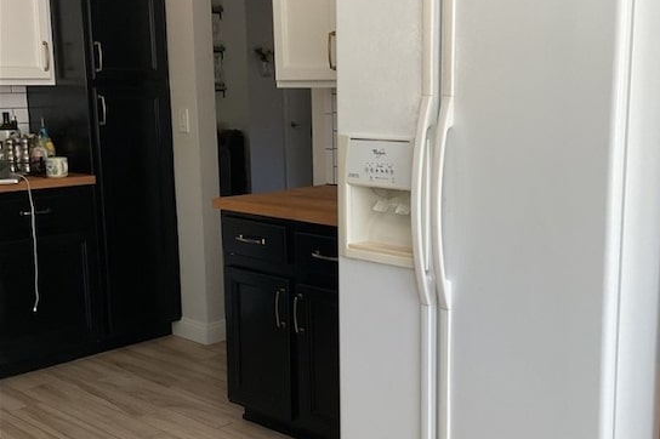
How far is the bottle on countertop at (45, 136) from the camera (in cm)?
421.1
